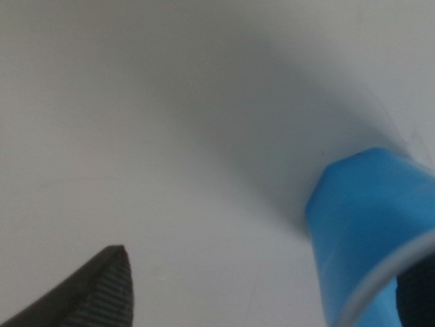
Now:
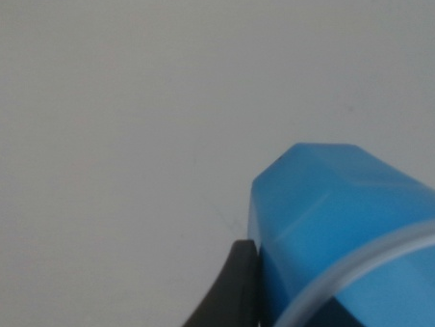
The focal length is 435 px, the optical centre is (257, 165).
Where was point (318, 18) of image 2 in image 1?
out of view
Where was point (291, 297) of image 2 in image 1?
on the gripper
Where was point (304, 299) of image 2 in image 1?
on the gripper
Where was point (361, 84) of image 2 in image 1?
out of view
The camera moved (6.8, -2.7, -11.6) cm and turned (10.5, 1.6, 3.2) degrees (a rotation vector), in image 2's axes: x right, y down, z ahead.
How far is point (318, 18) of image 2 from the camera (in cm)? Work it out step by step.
In image 1: out of view, so can't triangulate
Estimated depth ~ 26.3 cm
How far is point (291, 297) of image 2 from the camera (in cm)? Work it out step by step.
In image 1: it moves with the camera, so can't triangulate
Estimated depth ~ 8.7 cm
